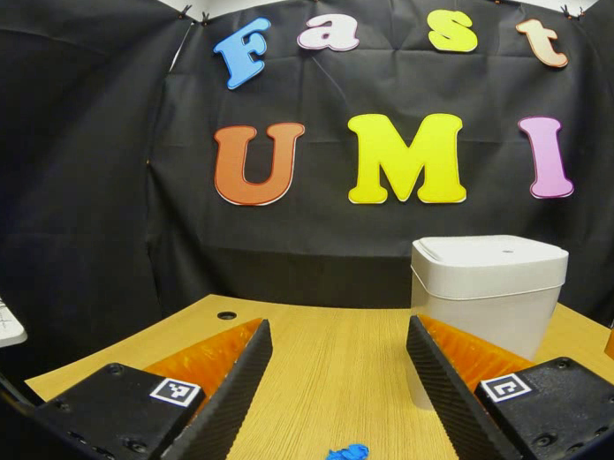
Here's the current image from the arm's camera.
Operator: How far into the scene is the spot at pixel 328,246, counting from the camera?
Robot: 74.7 cm
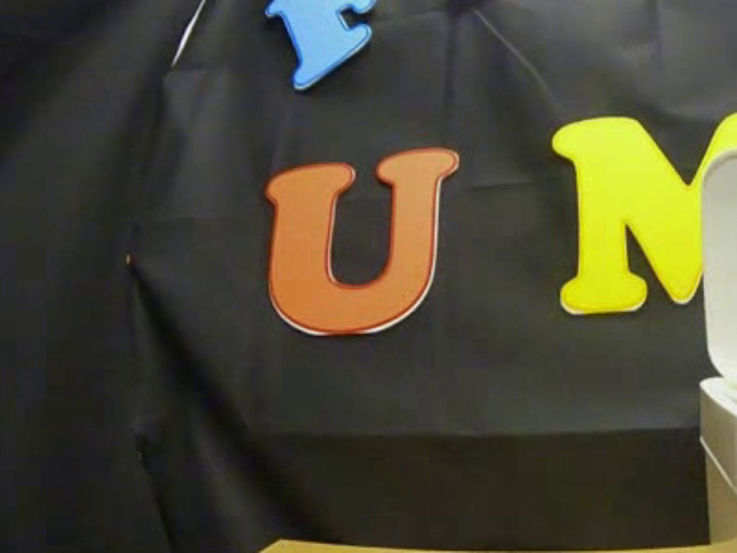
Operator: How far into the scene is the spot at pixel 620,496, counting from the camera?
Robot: 59.0 cm
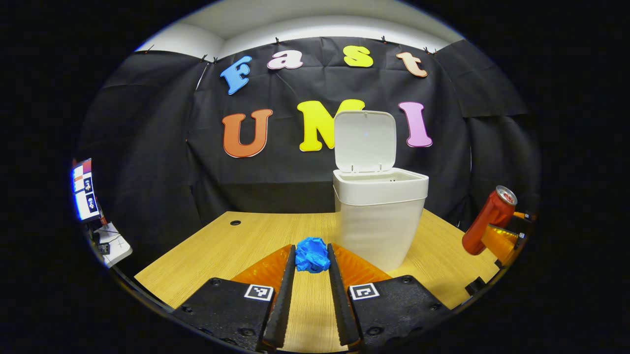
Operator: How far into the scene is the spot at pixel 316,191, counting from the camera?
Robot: 72.4 cm
